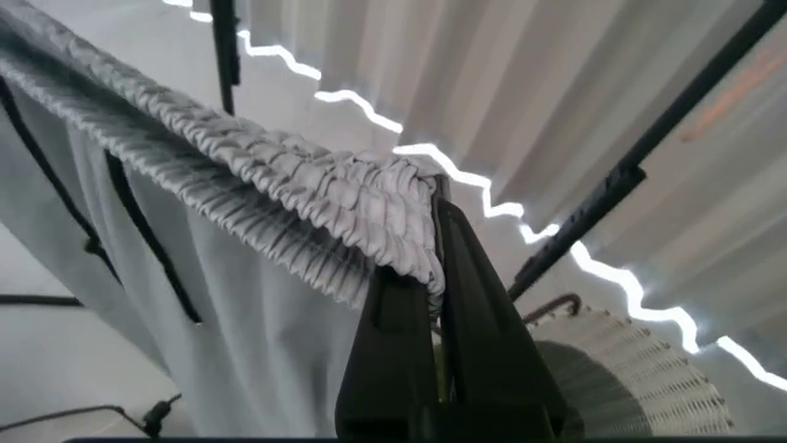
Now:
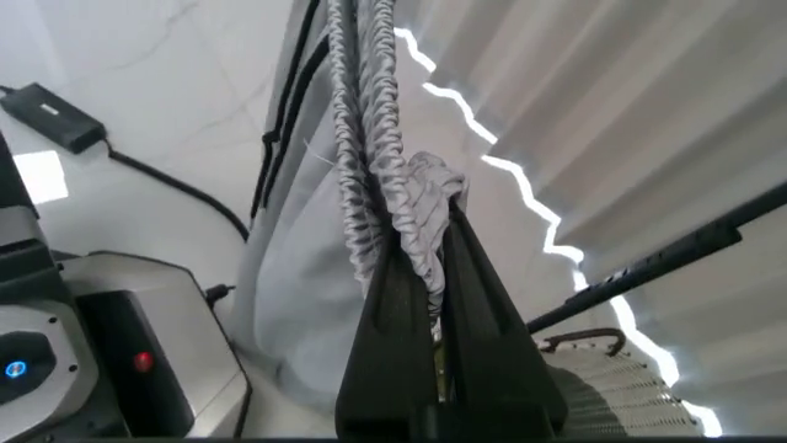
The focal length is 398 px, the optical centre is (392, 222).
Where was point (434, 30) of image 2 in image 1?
[304, 38]
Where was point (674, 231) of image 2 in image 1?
[593, 160]
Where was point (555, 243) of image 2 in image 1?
[492, 204]
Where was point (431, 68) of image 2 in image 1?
[317, 76]
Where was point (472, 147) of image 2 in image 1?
[382, 142]
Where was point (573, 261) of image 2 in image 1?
[516, 216]
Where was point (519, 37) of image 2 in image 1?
[387, 21]
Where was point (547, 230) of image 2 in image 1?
[482, 196]
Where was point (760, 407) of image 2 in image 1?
[717, 290]
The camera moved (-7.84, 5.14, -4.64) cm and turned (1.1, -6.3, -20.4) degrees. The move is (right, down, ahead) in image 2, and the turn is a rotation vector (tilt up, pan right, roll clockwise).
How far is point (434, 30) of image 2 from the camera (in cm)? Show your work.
Match in image 1: (304, 38)
Lens distortion: small
Without the rotation = (304, 38) rotated by (-1.1, 6.3, 20.4) degrees = (415, 38)
Shift in x = 415 - 434 = -19 px
Pixels from centre = 415 - 392 = 23 px
Depth = (focal length · move right - pixels from centre · move ahead) / shift = (398 · (-7.84) - 23 · (-4.64)) / (-19) = (-3120.32 - (-106.72)) / (-19) = -3013.6 / (-19) = 158.6 cm
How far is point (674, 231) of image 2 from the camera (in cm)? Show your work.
Match in image 1: (593, 160)
Lens distortion: small
Without the rotation = (593, 160) rotated by (-1.1, 6.3, 20.4) degrees = (659, 251)
Shift in y = 251 - 231 = 20 px
Pixels from centre = 251 - 222 = 29 px
Depth = (focal length · move down - pixels from centre · move ahead) / shift = (398 · 5.14 - 29 · (-4.64)) / 20 = (2045.72 - (-134.56)) / 20 = 2180.28 / 20 = 109.0 cm
